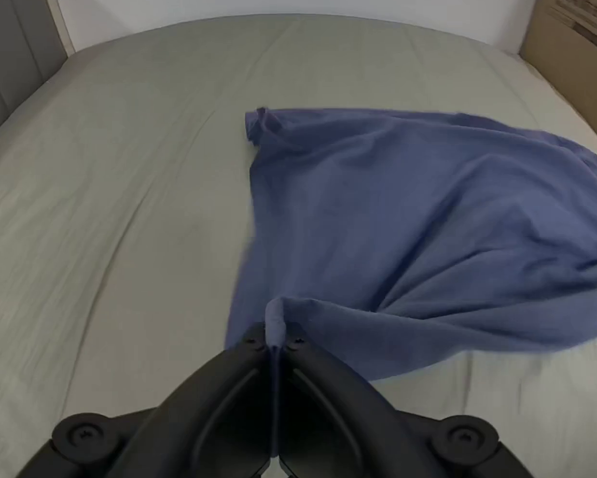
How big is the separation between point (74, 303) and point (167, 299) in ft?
0.272

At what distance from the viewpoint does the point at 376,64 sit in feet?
1.217

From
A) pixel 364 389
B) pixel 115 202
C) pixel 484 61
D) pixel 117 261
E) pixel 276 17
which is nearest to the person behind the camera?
pixel 364 389

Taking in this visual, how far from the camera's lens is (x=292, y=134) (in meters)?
0.244

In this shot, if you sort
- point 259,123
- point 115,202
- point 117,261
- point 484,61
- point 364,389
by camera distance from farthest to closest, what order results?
point 484,61 > point 259,123 > point 115,202 > point 117,261 > point 364,389

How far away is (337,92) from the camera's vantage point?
0.313 metres

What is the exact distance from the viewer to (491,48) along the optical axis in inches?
21.74

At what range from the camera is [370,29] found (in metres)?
0.487

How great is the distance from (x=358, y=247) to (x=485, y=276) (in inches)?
3.84

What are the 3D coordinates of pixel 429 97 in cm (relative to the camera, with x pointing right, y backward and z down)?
(18.8, -32.2, -19.1)

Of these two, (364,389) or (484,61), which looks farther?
(484,61)

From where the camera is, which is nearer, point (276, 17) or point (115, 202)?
point (115, 202)

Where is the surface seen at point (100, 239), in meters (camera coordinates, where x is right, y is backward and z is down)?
(-0.167, -0.192, 0.005)

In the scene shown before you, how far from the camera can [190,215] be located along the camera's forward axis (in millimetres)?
209

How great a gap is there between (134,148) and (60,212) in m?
0.108

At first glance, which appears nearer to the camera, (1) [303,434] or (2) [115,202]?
(1) [303,434]

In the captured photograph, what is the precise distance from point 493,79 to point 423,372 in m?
0.558

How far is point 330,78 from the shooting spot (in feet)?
1.091

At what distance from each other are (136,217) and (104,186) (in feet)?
0.217

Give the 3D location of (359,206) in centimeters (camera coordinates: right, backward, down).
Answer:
(4.6, -20.4, -2.4)

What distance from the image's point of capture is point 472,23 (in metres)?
0.539

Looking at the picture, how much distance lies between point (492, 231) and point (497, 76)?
48.5 cm

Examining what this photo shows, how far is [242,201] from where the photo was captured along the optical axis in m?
0.218
